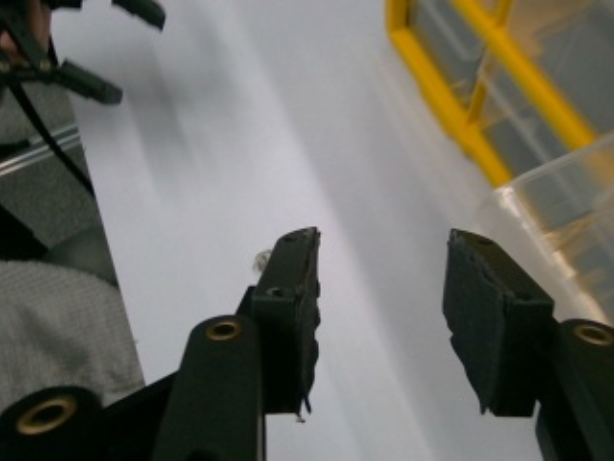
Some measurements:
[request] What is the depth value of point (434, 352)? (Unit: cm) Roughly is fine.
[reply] 29 cm
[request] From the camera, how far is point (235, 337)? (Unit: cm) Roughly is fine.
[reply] 7 cm
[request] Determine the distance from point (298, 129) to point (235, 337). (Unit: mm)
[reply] 340 mm
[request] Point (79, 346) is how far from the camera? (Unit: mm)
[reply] 430 mm
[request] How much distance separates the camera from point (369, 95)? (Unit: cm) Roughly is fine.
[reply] 39 cm
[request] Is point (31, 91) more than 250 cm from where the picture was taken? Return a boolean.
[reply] false
